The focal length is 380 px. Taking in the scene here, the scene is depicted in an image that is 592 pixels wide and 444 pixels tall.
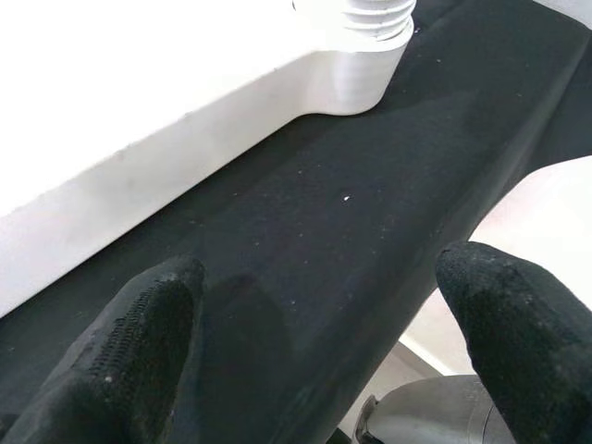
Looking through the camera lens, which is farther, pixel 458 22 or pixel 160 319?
pixel 458 22

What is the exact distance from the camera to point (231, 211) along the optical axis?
14.6 centimetres

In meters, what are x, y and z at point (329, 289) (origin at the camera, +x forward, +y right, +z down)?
(0.132, 0.010, 0.024)

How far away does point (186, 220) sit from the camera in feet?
0.469

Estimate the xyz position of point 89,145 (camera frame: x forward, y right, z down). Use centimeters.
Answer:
(11.0, -6.2, -2.3)

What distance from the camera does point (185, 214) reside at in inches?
5.69

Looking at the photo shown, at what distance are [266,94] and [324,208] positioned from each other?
0.052m

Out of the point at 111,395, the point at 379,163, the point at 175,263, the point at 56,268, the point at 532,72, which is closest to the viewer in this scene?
the point at 111,395

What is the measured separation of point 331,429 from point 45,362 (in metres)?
0.091

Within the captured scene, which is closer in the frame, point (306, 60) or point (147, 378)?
point (147, 378)

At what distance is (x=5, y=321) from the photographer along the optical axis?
118 millimetres

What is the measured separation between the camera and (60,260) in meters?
0.123

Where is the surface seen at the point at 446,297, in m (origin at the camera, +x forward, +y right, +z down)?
(0.096, 0.037, 0.019)

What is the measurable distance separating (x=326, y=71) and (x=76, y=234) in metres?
0.118

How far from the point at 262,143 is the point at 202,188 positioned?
0.112 ft

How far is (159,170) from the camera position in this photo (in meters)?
0.131

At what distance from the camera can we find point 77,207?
11.3 centimetres

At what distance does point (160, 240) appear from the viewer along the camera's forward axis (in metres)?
0.137

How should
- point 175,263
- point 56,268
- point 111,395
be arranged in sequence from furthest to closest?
1. point 56,268
2. point 175,263
3. point 111,395

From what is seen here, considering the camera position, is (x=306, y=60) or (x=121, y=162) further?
(x=306, y=60)

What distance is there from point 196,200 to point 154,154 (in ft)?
0.097

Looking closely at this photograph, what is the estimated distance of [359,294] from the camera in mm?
133

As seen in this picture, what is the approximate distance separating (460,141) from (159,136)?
138 millimetres
